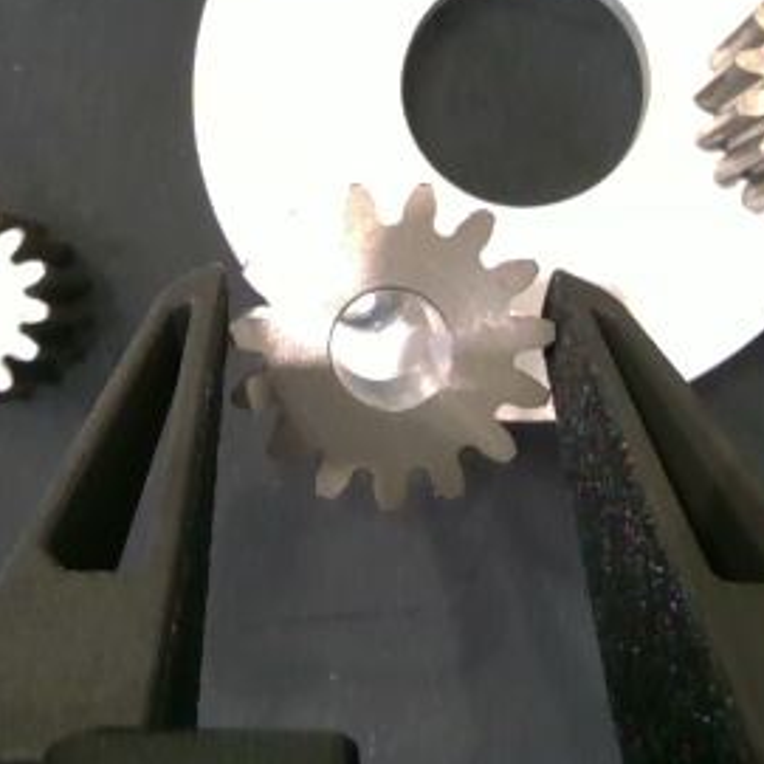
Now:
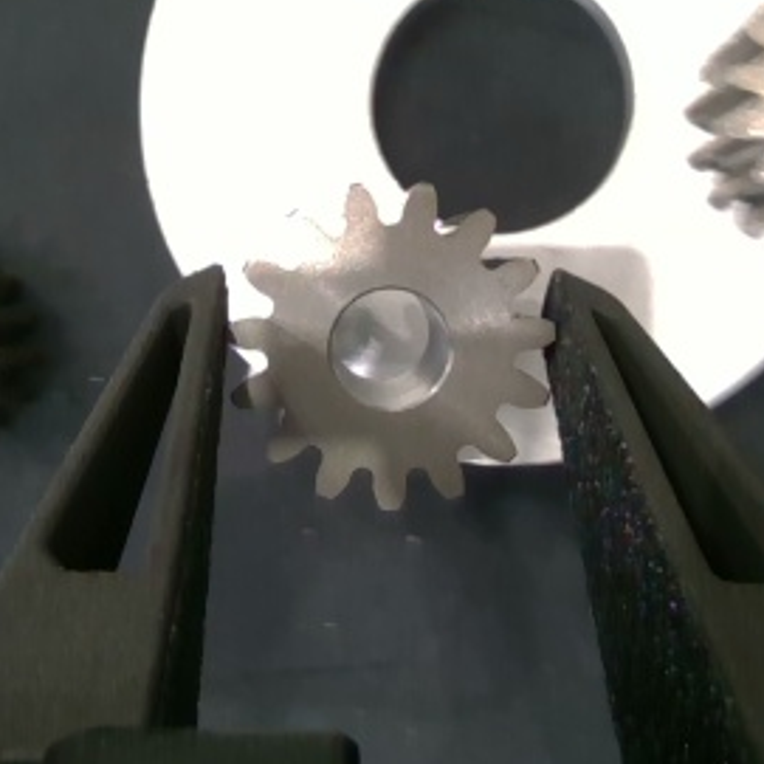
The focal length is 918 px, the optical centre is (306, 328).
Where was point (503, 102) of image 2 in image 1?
[526, 87]
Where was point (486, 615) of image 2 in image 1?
[505, 565]
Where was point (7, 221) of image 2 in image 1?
[62, 192]
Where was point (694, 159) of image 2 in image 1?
[703, 141]
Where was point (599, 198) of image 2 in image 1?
[614, 177]
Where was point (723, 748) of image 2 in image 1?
on the gripper
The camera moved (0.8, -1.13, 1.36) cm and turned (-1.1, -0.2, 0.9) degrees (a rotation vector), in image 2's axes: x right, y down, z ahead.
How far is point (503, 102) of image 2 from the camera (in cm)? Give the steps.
Match in image 1: (526, 87)
Lens distortion: small
Without the rotation = (526, 87) rotated by (1.1, 0.2, -0.9) degrees = (527, 64)
Shift in y = 64 - 102 = -38 px
Pixels from centre = 64 - 328 = -264 px
Depth = (focal length * move down - pixels from centre * move ahead) / shift = (918 * (-1.13) - (-264) * 1.36) / (-38) = (-1037.34 - (-359.04)) / (-38) = -678.3 / (-38) = 17.8 cm
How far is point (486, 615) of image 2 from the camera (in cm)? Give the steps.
Match in image 1: (505, 565)
Lens distortion: small
Without the rotation = (505, 565) rotated by (1.1, 0.2, -0.9) degrees = (511, 543)
Shift in y = 543 - 615 = -72 px
Pixels from centre = 543 - 328 = 215 px
Depth = (focal length * move down - pixels from centre * move ahead) / shift = (918 * (-1.13) - 215 * 1.36) / (-72) = (-1037.34 - 292.4) / (-72) = -1329.74 / (-72) = 18.5 cm
